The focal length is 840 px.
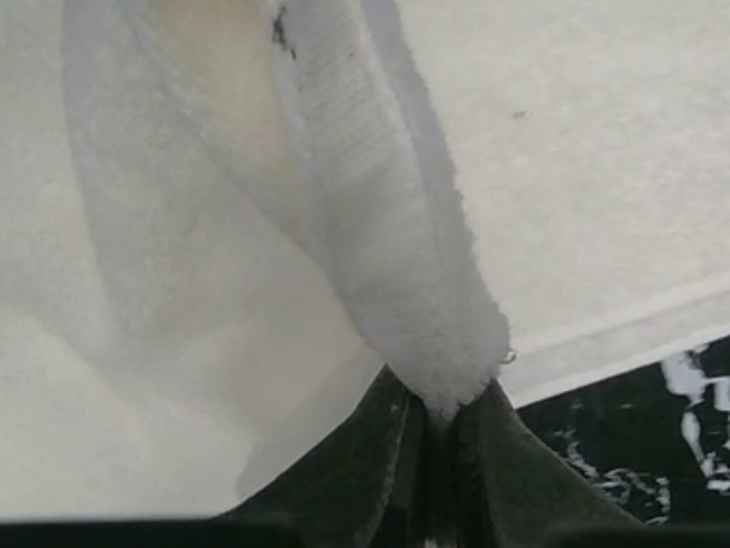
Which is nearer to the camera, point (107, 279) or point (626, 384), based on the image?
point (107, 279)

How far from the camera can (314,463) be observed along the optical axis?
0.300 ft

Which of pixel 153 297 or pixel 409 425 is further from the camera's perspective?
pixel 153 297

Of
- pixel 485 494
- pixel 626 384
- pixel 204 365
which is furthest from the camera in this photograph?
pixel 626 384

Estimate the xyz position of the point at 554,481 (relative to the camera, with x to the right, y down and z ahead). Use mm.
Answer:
(20, 21, 85)

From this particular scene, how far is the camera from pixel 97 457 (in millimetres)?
263

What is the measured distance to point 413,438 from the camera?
0.102 m

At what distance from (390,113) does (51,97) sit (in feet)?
0.452

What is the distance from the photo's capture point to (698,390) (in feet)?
0.883

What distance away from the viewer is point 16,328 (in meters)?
0.246

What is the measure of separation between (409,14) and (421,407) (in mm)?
137

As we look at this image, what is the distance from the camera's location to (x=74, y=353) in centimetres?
24.8

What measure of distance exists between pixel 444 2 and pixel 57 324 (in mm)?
139

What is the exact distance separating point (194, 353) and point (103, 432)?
4.1 cm

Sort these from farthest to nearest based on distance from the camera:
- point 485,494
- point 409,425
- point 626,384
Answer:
1. point 626,384
2. point 409,425
3. point 485,494

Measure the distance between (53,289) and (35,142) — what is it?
1.60 inches

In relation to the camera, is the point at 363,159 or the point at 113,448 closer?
the point at 363,159

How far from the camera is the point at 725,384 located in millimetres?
268

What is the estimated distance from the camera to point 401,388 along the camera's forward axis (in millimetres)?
117

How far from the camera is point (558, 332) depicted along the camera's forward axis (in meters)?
0.258

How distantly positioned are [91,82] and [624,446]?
0.650 feet

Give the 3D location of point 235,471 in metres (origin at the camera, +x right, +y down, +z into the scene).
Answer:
(-0.039, 0.061, 0.265)

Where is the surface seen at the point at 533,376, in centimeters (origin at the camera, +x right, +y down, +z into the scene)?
(5.4, 3.3, 26.5)
